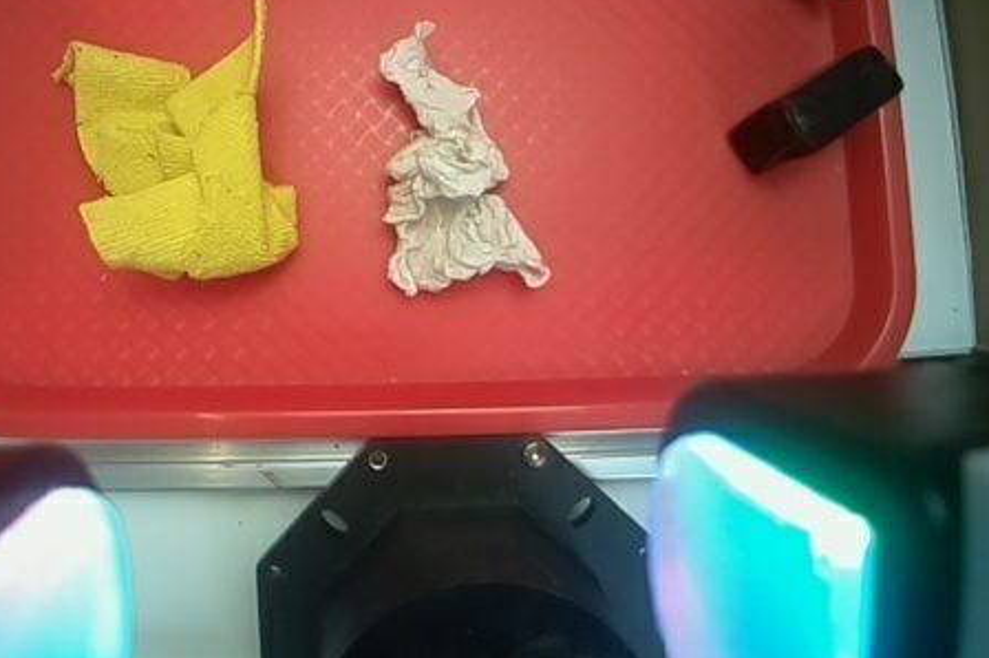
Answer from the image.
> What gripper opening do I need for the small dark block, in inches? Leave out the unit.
1.0
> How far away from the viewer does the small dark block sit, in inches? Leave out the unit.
10.2
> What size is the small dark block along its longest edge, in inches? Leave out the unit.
2.5
